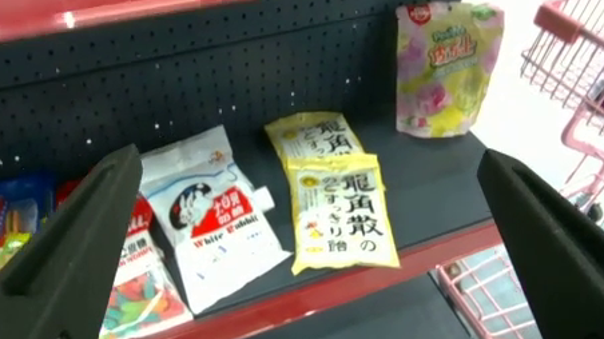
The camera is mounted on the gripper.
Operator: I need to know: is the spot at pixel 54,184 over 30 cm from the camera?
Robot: yes
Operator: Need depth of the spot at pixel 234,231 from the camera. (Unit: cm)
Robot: I'd say 53.8 cm.
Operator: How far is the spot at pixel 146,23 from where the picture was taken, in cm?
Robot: It's 54.0 cm away.
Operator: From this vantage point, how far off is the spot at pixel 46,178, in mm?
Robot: Approximately 602 mm.
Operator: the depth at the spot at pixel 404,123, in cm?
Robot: Roughly 71.9 cm from the viewpoint.
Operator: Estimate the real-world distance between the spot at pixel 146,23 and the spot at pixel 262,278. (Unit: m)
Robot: Around 0.347 m.
